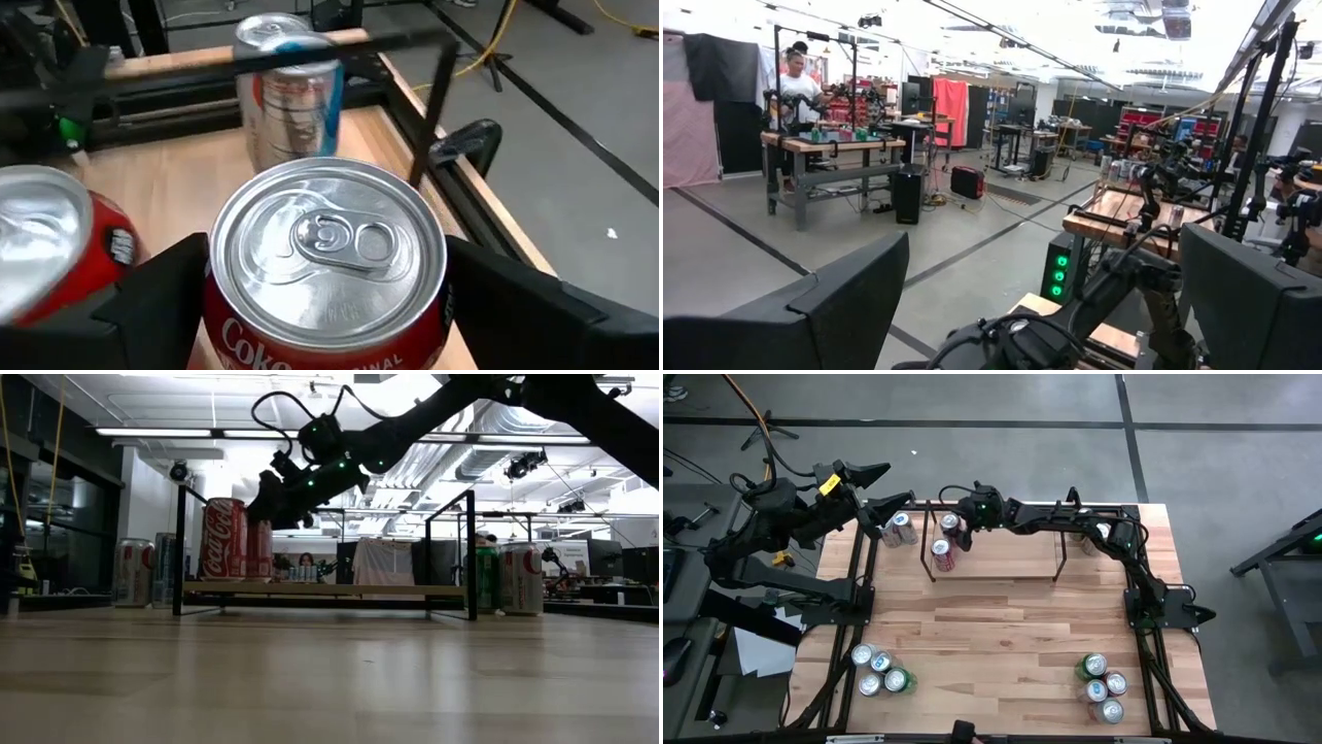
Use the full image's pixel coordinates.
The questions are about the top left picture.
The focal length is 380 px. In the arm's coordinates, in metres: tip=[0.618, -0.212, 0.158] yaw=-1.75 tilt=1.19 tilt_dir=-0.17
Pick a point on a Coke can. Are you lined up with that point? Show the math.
Coke can: at (324, 248)
Spot straight below the gripper: (333, 247)
Offset right in the picture ≈ -0.004 m
Offset up in the picture ≈ -0.014 m
Picture right, in the arm's axes = (cos(yaw), sin(yaw)) = (cos(-1.75), sin(-1.75)) = (-0.178, -0.984)
Picture up, in the arm's axes = (-sin(yaw), cos(yaw)) = (0.984, -0.178)
Move = offset right × picture right + offset up × picture up = -0.004 × (-0.178, -0.984) + (-0.014) × (0.984, -0.178) = (-0.013, 0.006) m
Goal = tip + move = (0.618, -0.212) + (-0.013, 0.006) = (0.605, -0.206) m
Length of the move = √((-0.013)² + 0.006²) = 0.014 m
Lined up (within 0.02 m)? 0.014 < 0.02, so yes
